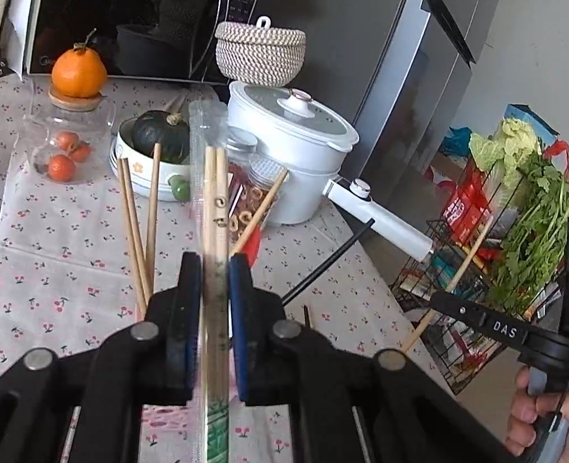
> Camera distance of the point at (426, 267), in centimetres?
67.8 cm
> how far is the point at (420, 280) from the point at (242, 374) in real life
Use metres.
0.687 m
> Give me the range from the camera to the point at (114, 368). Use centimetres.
6.4 cm
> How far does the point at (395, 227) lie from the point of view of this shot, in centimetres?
53.1 cm
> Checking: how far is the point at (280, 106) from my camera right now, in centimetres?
52.7 cm
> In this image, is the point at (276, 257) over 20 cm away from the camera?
yes
